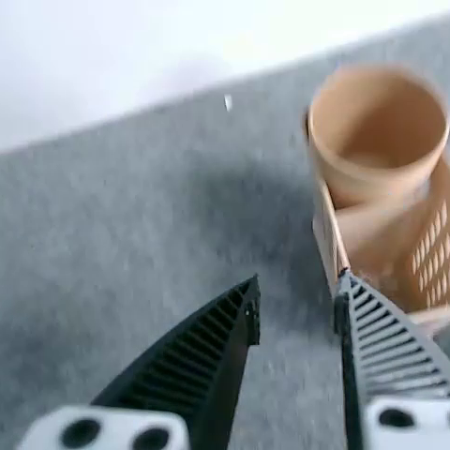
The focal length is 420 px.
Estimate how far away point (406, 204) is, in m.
0.277
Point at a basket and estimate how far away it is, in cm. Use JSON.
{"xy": [424, 250], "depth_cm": 31.4}
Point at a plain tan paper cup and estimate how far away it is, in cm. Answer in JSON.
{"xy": [378, 124], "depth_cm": 29.1}
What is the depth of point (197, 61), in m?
0.464
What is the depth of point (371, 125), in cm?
29.4
